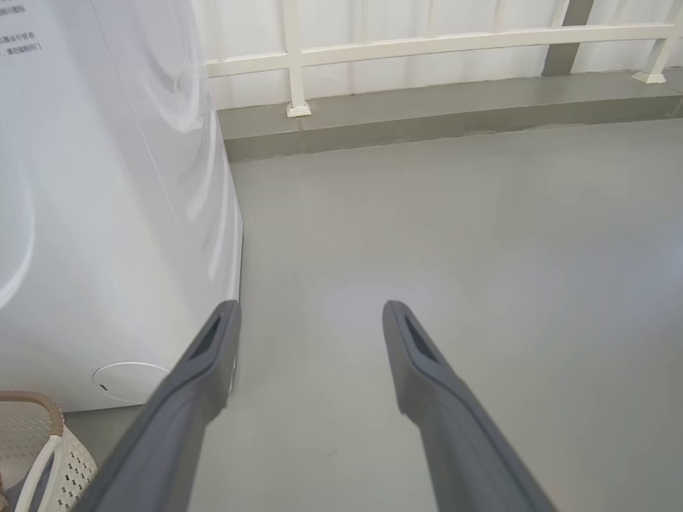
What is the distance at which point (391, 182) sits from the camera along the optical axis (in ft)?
2.88

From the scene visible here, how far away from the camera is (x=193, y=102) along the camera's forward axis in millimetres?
429

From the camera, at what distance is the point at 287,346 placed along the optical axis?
53.9 cm

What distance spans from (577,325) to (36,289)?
67.0cm

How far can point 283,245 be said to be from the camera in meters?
0.71

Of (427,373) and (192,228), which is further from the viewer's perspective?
(192,228)

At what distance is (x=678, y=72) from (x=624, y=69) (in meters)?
0.14

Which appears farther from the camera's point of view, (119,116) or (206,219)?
(206,219)

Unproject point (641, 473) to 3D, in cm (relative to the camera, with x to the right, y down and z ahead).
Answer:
(32.2, 23.4, 41.6)

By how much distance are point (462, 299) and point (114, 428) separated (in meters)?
0.53

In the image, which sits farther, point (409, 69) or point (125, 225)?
point (409, 69)

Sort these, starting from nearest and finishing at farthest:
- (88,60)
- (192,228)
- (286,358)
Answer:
1. (88,60)
2. (192,228)
3. (286,358)

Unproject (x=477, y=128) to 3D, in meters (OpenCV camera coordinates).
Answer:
(0.371, -0.352, 1.048)

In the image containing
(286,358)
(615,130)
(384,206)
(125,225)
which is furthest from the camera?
(615,130)

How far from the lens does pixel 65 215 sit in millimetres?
249

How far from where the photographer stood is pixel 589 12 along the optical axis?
1009 millimetres

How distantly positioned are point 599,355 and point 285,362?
427mm

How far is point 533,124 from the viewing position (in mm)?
1062

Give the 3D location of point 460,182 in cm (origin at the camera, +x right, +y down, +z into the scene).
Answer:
(26.8, -16.9, 86.5)

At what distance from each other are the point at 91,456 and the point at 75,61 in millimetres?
433

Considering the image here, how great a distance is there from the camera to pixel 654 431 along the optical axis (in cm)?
44.9

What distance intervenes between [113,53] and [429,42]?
94.4 centimetres

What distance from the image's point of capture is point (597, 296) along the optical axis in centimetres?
60.3
